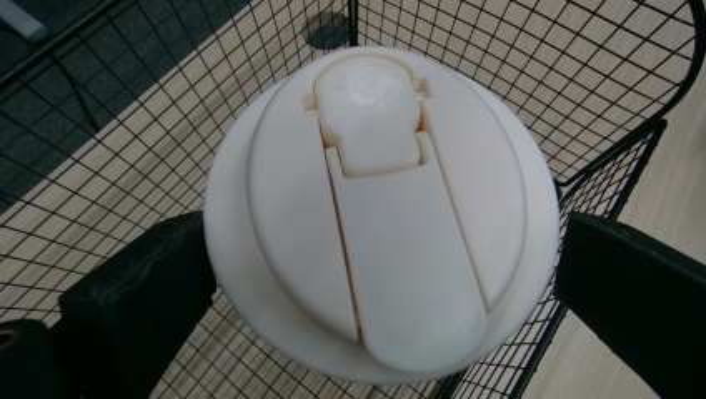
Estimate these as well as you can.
Prompt: Please tell me the depth of the spot at pixel (477, 201) as seen from the camera. Answer in cm. Tell me briefly.
Response: Relative to the camera, the spot at pixel (477, 201) sits at a depth of 6.9 cm.

Prompt: Depth reading at the lid @ (380, 216)? Answer in cm. Tell me briefly.
Response: The lid @ (380, 216) sits 6.8 cm from the camera.

Prompt: Distance, the spot at pixel (690, 152) to the lid @ (380, 216)? Answer in cm. Tell me briefly.
Response: As the crow flies, the spot at pixel (690, 152) to the lid @ (380, 216) is 35.0 cm.

Prompt: How much distance lies between the spot at pixel (433, 230) and the spot at pixel (318, 308), point to point? Answer in cm. Tell me briefly.
Response: Going straight from the spot at pixel (433, 230) to the spot at pixel (318, 308) covers 2.5 cm.

